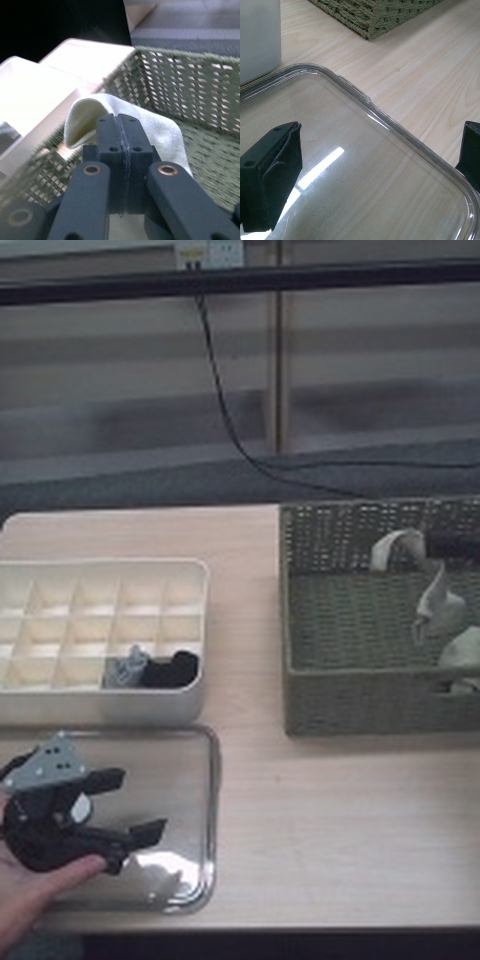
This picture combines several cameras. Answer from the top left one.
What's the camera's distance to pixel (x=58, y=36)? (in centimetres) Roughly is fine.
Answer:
Maybe 157cm.
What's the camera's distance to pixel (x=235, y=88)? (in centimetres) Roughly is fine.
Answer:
Maybe 26cm.
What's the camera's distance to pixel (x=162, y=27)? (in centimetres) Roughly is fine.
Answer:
Maybe 181cm.
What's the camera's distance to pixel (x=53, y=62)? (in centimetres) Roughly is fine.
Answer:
Maybe 62cm.
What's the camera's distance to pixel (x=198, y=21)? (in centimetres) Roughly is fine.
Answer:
Maybe 170cm.
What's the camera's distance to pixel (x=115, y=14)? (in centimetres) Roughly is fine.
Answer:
Maybe 137cm.
